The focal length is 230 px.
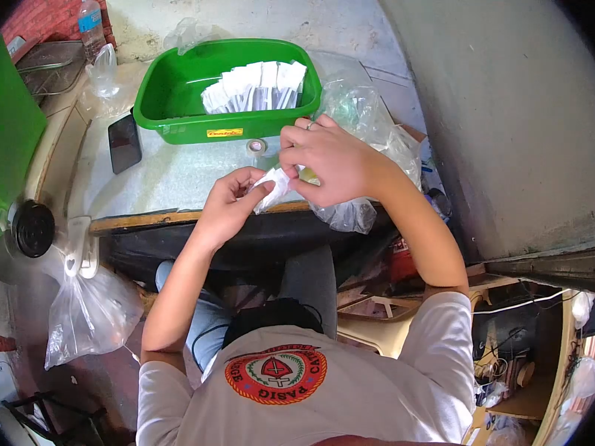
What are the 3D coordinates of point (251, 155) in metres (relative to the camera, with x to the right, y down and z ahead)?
(-0.097, -0.144, 0.465)

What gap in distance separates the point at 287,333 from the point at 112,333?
477 millimetres

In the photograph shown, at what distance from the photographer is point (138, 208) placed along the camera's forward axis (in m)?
0.385

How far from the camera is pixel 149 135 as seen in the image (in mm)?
436

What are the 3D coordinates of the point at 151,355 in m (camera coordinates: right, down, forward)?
(-0.234, 0.214, 0.266)

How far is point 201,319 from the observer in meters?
0.527

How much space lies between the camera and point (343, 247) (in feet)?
2.860

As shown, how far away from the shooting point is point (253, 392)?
222 mm

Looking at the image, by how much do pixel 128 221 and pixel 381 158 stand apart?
0.468 metres

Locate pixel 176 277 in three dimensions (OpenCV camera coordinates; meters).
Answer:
(-0.160, 0.072, 0.266)

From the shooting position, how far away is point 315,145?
24.1cm

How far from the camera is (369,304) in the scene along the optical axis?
1.167 meters

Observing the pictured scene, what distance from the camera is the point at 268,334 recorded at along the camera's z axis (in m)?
0.399

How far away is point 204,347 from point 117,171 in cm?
48.6

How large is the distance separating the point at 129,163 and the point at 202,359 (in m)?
0.524

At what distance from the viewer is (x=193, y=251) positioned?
0.264 metres
